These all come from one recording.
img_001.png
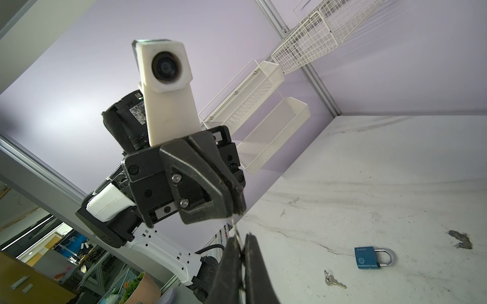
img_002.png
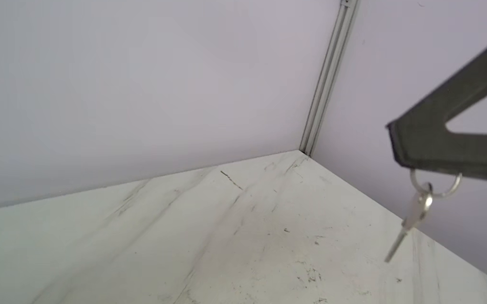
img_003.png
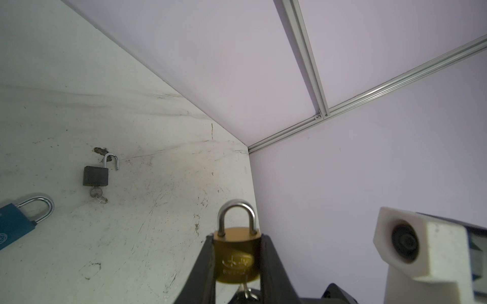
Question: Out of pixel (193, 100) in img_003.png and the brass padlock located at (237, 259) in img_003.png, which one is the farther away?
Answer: pixel (193, 100) in img_003.png

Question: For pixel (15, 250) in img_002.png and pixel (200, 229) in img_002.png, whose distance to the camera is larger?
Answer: pixel (200, 229) in img_002.png

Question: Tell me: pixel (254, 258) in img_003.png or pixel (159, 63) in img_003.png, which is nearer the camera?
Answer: pixel (254, 258) in img_003.png

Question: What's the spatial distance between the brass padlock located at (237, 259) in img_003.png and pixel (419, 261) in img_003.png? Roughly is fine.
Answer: ~10 centimeters

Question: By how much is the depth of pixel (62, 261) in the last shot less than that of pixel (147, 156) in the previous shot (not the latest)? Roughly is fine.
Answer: 39 centimeters

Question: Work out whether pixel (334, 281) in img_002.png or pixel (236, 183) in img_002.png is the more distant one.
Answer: pixel (236, 183) in img_002.png

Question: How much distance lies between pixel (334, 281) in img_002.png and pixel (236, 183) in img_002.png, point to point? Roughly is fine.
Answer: ~27 centimeters

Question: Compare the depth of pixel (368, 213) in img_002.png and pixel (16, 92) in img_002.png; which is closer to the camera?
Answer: pixel (16, 92) in img_002.png

